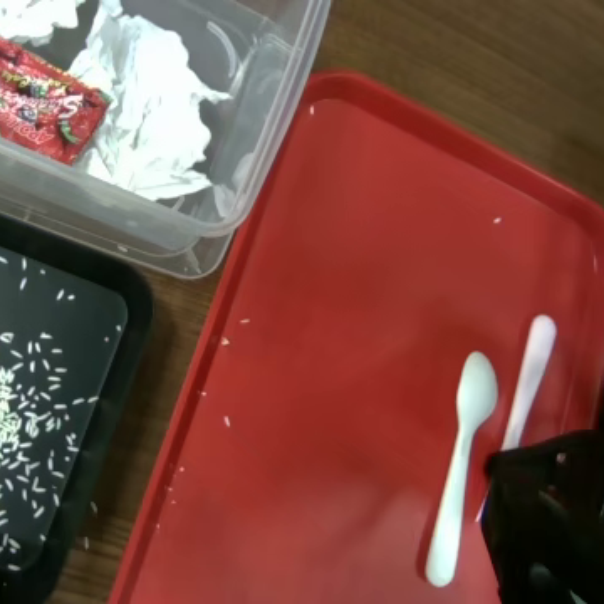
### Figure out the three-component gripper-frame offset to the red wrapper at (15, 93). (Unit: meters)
Go 0.12 m left, 0.04 m up and 0.25 m forward.

